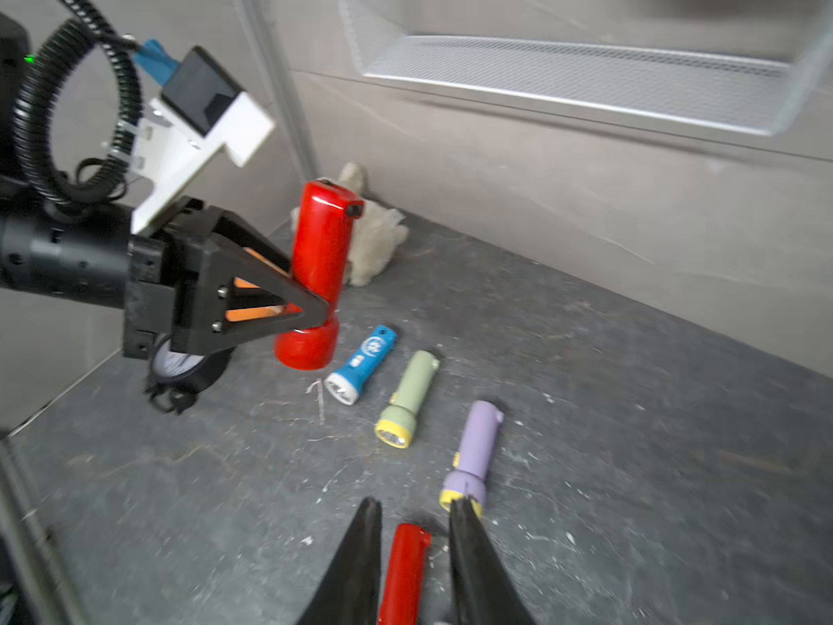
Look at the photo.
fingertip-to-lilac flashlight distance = 30.7 cm.
